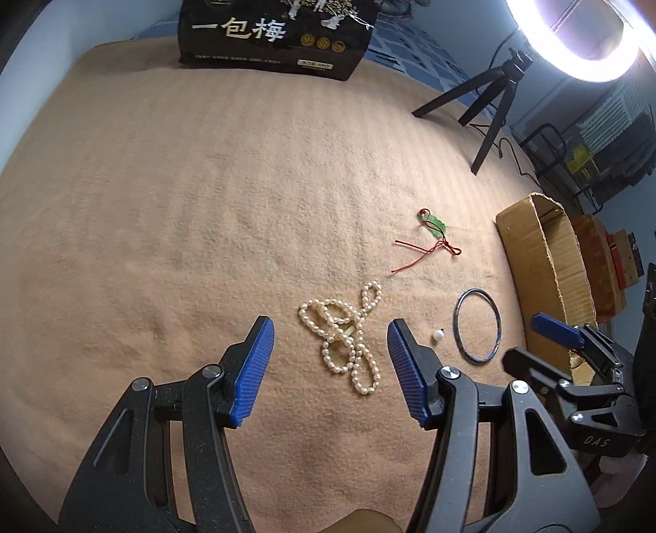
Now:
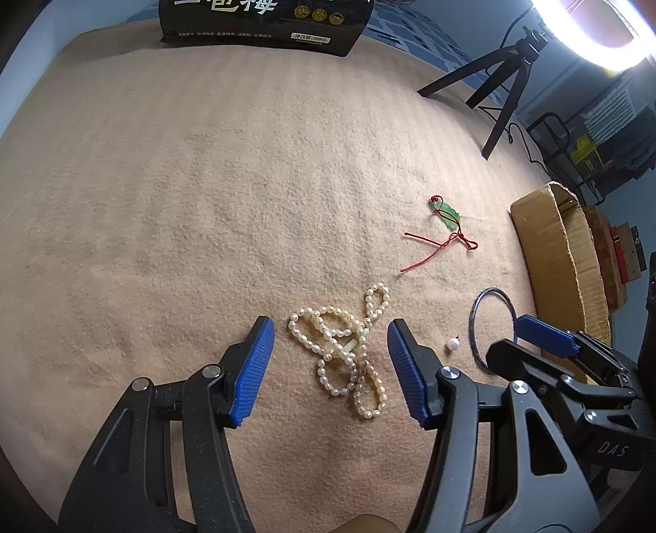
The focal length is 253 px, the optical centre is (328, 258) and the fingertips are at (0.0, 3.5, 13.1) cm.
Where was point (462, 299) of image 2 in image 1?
[447, 297]
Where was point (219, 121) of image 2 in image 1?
[237, 142]
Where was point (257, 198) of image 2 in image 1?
[273, 210]
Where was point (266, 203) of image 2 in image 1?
[280, 214]
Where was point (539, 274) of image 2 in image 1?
[522, 276]
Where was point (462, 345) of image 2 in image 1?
[447, 337]
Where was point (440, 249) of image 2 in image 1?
[426, 254]
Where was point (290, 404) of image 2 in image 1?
[299, 380]
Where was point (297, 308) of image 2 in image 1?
[306, 299]
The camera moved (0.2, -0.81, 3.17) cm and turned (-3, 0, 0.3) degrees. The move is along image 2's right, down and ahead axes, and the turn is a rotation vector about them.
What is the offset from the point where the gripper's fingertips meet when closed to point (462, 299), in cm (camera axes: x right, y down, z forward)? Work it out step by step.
Same point in image 1: (447, 297)
Lens distortion: too large to triangulate
Depth ~ 16.7 cm
Right of the camera ~ 9.9 cm
Down from the camera ~ 3.0 cm
From the fingertips = (right, down, depth) - fingertips = (9.9, 3.0, 16.7) - (0.0, 3.5, 13.1) = (9.9, -0.5, 3.6) cm
Is that point where the fingertips would close? no
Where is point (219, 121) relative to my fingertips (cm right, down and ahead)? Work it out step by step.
Same point in image 1: (237, 142)
Lens distortion: too large to triangulate
Depth ~ 15.1 cm
Right of the camera ~ -7.9 cm
Down from the camera ~ -9.9 cm
From the fingertips = (right, down, depth) - fingertips = (-7.9, -9.9, 15.1) - (0.0, 3.5, 13.1) = (-7.9, -13.4, 2.0) cm
Is that point where the fingertips would close? no
